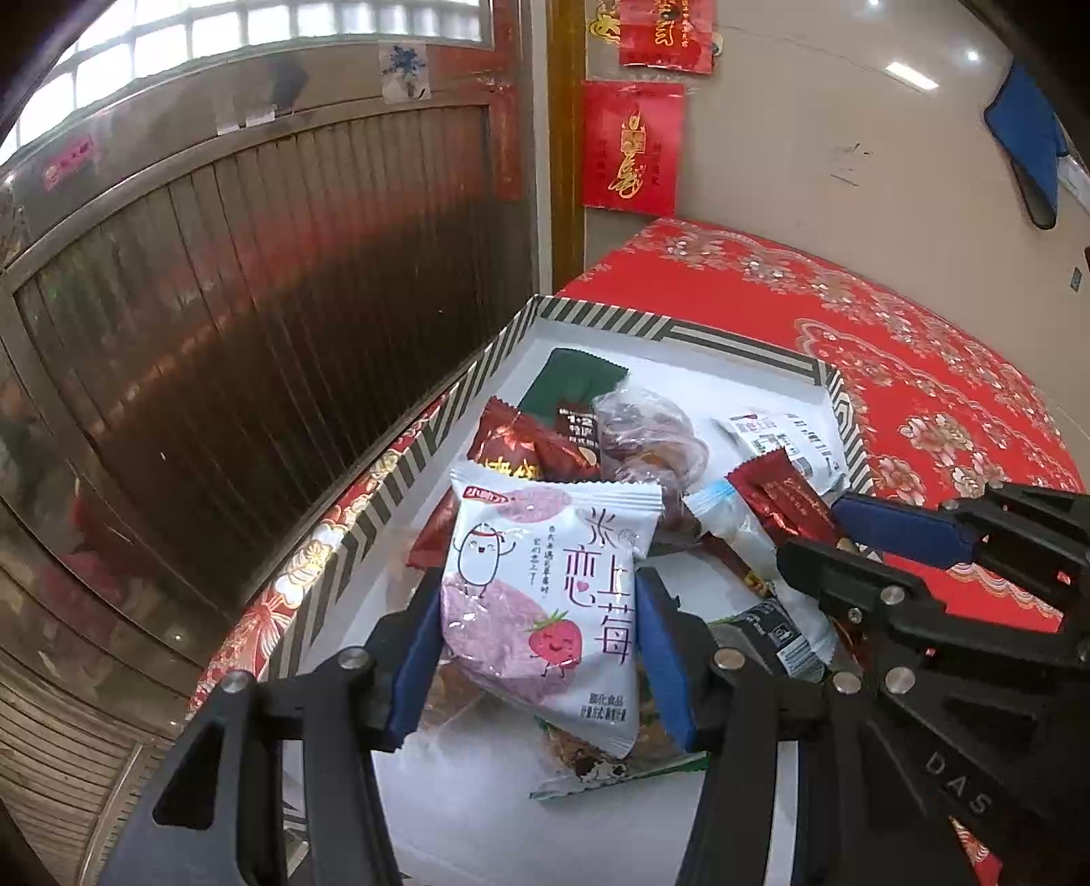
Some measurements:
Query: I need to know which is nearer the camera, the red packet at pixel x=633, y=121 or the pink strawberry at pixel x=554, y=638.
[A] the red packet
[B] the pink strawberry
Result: B
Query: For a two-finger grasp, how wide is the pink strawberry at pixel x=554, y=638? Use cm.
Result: 1.2 cm
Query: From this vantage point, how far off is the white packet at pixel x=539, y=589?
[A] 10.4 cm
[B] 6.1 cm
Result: A
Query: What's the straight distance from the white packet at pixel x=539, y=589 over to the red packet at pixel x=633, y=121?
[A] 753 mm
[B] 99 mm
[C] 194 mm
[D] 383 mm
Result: A
